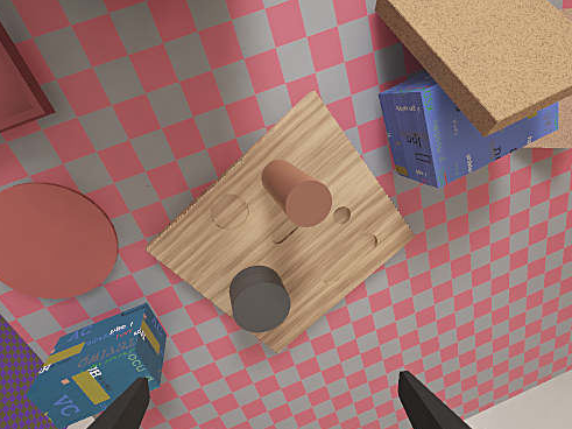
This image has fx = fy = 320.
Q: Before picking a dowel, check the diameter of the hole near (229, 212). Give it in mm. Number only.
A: 28
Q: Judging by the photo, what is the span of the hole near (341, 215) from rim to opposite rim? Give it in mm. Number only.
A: 15
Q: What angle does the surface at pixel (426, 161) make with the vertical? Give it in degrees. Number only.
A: 1
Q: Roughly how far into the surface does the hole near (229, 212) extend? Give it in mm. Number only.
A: 3
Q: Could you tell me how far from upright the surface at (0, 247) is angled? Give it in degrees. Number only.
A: 90
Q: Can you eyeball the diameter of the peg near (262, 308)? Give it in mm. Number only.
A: 44
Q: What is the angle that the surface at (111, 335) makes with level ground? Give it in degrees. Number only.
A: 90
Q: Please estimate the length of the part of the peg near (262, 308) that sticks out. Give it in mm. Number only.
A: 27
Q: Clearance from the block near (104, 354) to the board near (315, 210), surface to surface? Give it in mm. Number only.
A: 38
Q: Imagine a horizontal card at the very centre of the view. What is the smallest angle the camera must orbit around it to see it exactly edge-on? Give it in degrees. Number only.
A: 66
